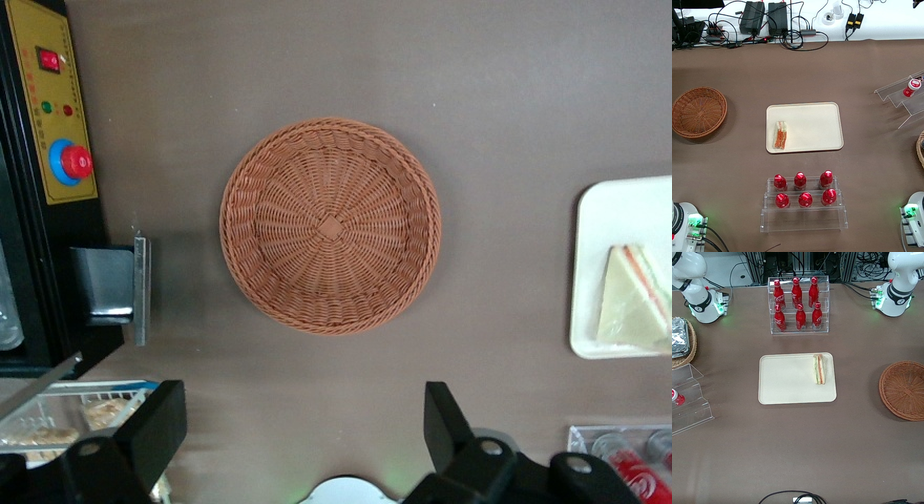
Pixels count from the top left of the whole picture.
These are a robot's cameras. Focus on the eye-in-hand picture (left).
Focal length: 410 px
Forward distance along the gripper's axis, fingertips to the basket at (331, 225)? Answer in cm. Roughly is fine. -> ~42 cm
